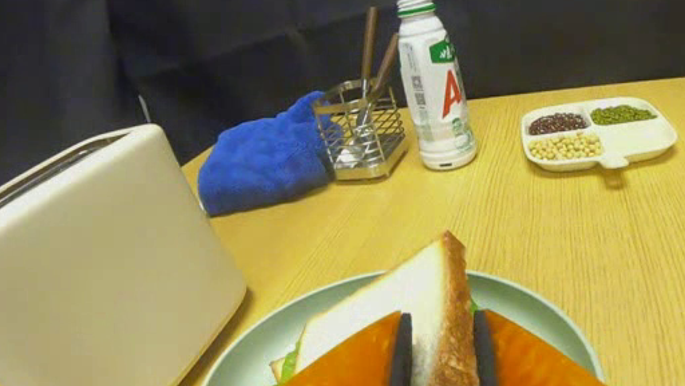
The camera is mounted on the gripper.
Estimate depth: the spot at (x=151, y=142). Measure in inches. 10.2
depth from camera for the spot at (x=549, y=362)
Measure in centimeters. 10.1
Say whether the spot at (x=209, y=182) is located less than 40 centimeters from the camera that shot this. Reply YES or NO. NO
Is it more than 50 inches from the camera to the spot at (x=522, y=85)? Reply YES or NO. NO
